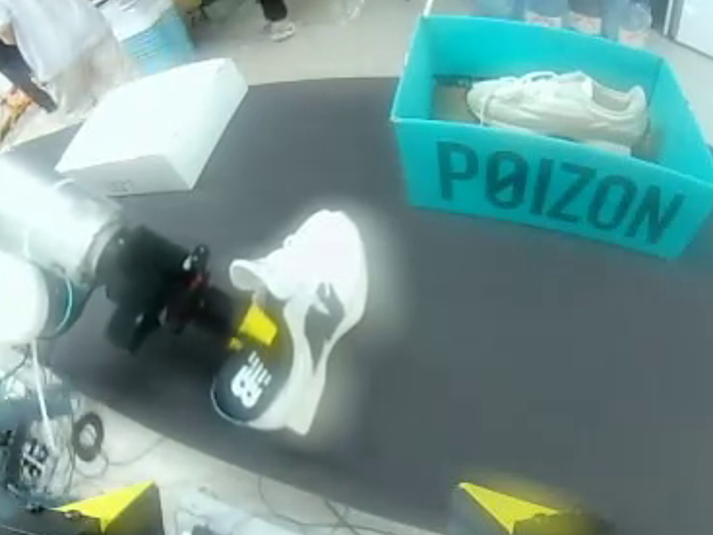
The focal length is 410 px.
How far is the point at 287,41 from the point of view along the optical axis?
240.1 cm

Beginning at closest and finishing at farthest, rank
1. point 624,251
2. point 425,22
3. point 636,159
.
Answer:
1. point 636,159
2. point 624,251
3. point 425,22

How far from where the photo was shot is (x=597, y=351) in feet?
1.38

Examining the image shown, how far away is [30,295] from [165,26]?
2.66 m

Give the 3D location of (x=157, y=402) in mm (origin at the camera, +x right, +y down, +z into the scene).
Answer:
(-278, 182, 502)

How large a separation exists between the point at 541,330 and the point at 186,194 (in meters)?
0.61

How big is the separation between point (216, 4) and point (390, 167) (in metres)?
3.25

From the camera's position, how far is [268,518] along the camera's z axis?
961 millimetres

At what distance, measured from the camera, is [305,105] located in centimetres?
73.7

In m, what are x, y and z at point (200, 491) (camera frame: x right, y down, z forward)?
(-0.477, 0.680, 1.058)

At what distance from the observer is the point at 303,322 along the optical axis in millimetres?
413

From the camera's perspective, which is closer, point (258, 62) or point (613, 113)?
point (613, 113)

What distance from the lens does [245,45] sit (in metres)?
2.51

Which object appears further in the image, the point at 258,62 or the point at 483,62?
the point at 258,62

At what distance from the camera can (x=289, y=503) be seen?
98.4cm

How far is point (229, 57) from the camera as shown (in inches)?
97.37

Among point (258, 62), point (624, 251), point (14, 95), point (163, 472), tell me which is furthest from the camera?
point (14, 95)

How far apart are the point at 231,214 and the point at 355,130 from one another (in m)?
0.25

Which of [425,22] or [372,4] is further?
[372,4]

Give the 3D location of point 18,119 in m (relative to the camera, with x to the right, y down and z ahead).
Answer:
(-3.872, -2.036, 3.428)

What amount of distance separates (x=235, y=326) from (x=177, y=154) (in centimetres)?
40.6

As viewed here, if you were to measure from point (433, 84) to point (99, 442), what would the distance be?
1659mm

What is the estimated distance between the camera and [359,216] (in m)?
0.58
